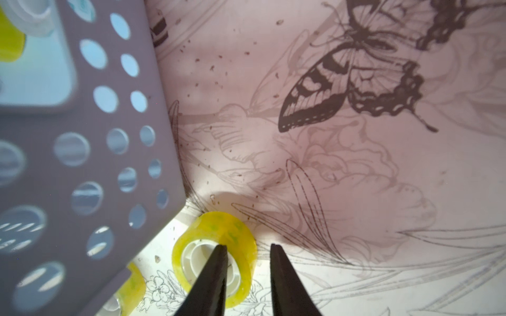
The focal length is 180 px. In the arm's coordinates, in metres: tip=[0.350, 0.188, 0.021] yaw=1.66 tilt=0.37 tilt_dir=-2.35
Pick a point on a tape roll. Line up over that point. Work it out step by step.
Tape roll: at (217, 228)
Spot straight below the gripper: (250, 256)
Error right in the image ~ -0.019 m
Error up in the image ~ 0.014 m
Image right, in the arm's axes = (cos(yaw), sin(yaw)) = (cos(1.66), sin(1.66)) = (-0.089, 0.996)
Image up, in the arm's axes = (-sin(yaw), cos(yaw)) = (-0.996, -0.089)
Move = error right * image right + error up * image up = -0.019 * (-0.089, 0.996) + 0.014 * (-0.996, -0.089) = (-0.012, -0.020) m
New position = tip + move = (0.350, 0.188) + (-0.012, -0.020) = (0.338, 0.168) m
Length of the move = sqrt((-0.012)**2 + (-0.020)**2) = 0.023 m
Lined up to begin with (within 0.02 m)? 0.023 >= 0.02, so no
